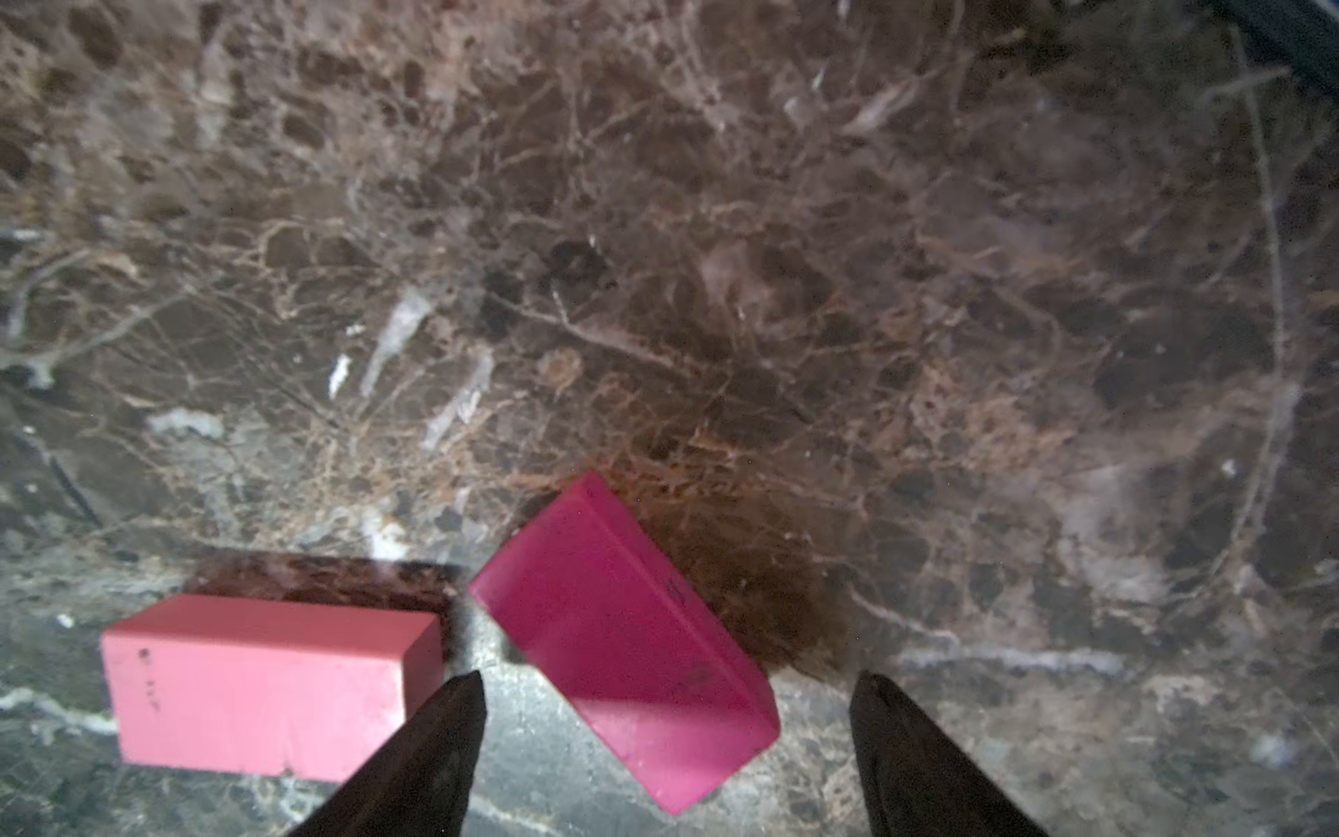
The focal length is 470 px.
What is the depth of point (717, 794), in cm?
11.0
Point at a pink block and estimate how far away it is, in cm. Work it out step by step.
Position in the image: (593, 602)
Edge pixels: (528, 525), (733, 773)
Size in pixels = √((733 - 528)² + (773 - 525)²) = 322 px
True size ≈ 6.0 cm
Distance = focal length × true size / size in pixels = 470 × 6.0 / 322 = 8.8 cm
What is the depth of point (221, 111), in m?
0.087
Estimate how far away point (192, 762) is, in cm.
9.6
